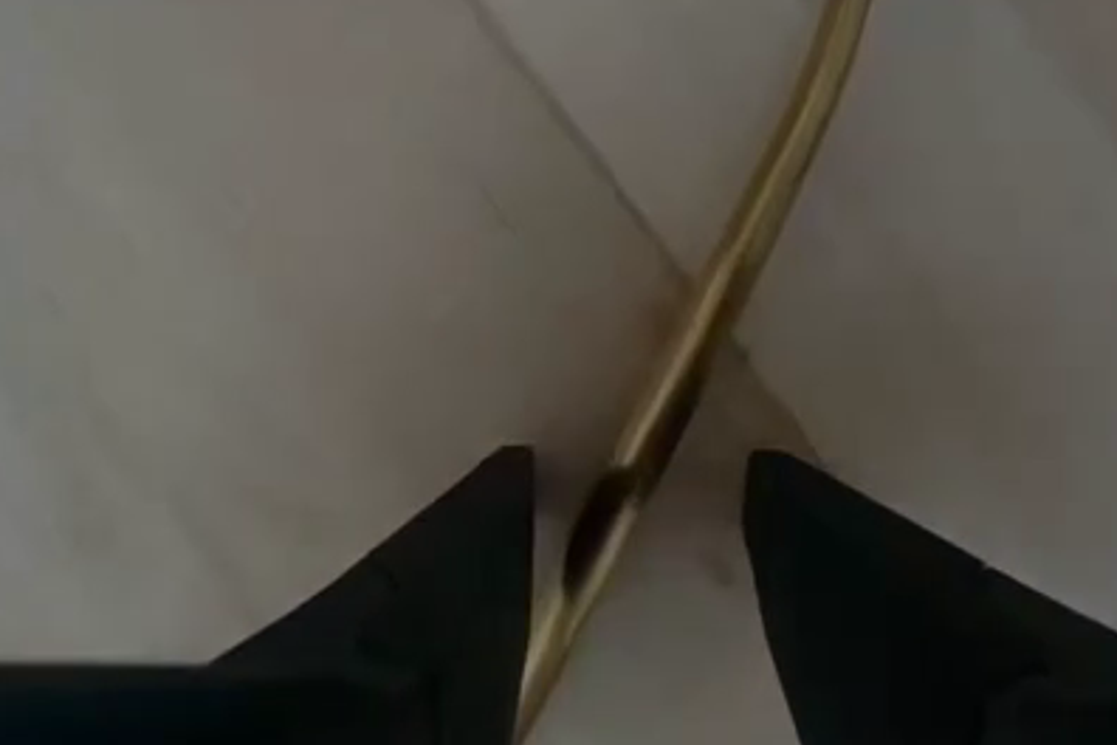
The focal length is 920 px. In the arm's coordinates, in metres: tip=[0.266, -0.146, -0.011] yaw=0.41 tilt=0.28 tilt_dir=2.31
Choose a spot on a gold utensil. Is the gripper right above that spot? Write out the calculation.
Gold utensil: at (726, 292)
Spot straight below the gripper: (660, 495)
Offset right in the picture: about 0.008 m
Offset up in the picture: about 0.025 m
Picture right, in the arm's axes = (cos(yaw), sin(yaw)) = (cos(0.41), sin(0.41)) = (0.917, 0.399)
Picture up, in the arm's axes = (-sin(yaw), cos(yaw)) = (-0.399, 0.917)
Move = offset right * picture right + offset up * picture up = 0.008 * (0.917, 0.399) + 0.025 * (-0.399, 0.917) = (-0.003, 0.026) m
Target = tip + move = (0.266, -0.146) + (-0.003, 0.026) = (0.263, -0.120) m
Length of the move = sqrt((-0.003)^2 + 0.026^2) = 0.026 m
Lined up (within 0.02 m)? 0.026 >= 0.02, so no
